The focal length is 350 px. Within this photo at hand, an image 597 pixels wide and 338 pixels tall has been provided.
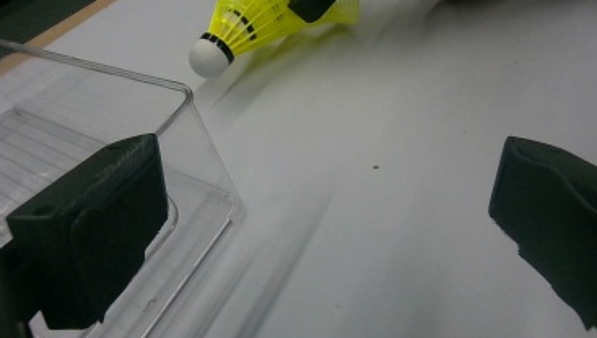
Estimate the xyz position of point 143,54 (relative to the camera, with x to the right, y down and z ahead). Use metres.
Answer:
(-0.147, -0.109, 0.333)

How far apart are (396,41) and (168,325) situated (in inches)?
9.70

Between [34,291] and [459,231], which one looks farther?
[459,231]

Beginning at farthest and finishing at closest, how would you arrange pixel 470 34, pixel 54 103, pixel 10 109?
pixel 10 109 > pixel 470 34 > pixel 54 103

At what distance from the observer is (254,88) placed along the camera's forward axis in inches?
10.41

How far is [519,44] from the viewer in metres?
0.244

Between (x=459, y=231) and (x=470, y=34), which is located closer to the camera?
(x=459, y=231)

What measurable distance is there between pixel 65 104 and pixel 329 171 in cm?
17.5

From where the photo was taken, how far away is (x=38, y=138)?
0.267 metres

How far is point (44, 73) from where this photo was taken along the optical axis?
0.204 metres

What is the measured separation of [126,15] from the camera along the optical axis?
406 mm

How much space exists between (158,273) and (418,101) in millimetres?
180

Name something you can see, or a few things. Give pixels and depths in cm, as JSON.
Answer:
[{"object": "tray", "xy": [82, 132], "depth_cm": 25.4}, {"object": "shuttlecock", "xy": [261, 10], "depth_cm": 24.7}]

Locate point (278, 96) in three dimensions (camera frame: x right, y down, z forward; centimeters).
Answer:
(-1.4, -5.2, 25.2)

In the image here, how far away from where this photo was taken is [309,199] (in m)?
0.188

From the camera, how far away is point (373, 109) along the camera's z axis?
0.226 metres

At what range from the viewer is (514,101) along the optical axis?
20.9cm

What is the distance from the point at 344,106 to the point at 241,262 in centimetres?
12.1
